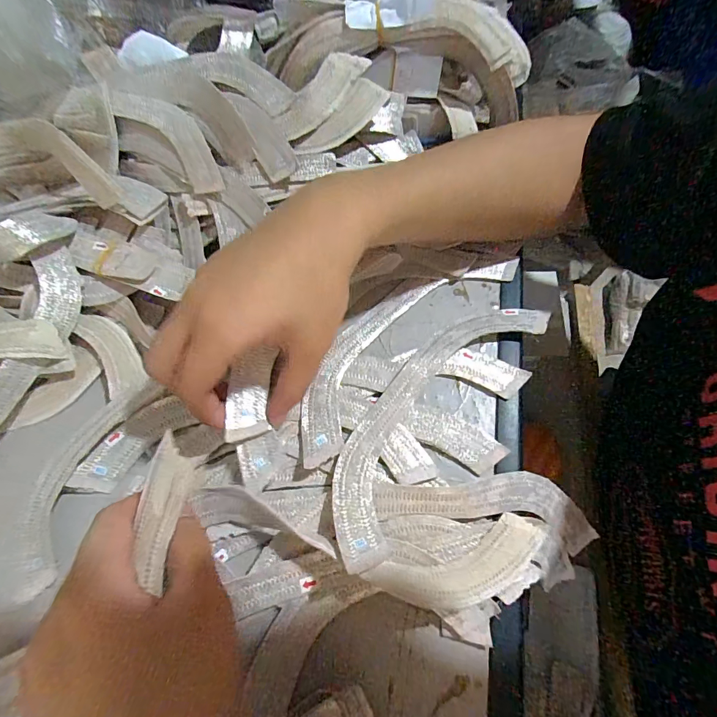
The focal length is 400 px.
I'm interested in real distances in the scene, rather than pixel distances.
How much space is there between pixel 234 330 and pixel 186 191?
7.37 inches

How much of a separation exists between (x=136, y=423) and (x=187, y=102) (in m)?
0.247

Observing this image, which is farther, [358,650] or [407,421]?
[407,421]

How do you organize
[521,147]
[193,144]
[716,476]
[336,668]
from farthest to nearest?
[193,144], [521,147], [716,476], [336,668]

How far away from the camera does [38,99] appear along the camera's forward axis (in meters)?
0.342

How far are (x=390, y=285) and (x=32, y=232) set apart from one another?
250mm

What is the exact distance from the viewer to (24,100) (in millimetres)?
341

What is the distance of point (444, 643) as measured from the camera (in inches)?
8.65

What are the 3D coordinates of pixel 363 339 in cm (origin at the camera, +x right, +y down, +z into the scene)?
(0.4, -1.4, 29.8)

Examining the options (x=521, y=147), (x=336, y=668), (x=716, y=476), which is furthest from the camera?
(x=521, y=147)

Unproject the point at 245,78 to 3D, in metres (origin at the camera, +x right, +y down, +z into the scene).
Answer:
(-0.091, -0.225, 0.321)

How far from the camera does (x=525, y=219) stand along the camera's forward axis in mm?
297

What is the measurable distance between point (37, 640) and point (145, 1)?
0.449 m

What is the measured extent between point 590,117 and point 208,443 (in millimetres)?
359

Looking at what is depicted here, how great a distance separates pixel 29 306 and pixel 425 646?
1.103 feet

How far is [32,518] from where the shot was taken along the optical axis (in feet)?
0.796

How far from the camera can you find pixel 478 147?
269 mm

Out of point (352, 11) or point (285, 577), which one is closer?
point (285, 577)

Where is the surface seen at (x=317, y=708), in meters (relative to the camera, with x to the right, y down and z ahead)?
(-0.020, 0.171, 0.195)

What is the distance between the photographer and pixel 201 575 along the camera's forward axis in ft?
0.600

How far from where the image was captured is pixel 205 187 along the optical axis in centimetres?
31.2

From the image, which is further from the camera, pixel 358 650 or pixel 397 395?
pixel 397 395

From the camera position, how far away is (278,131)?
31.3 cm
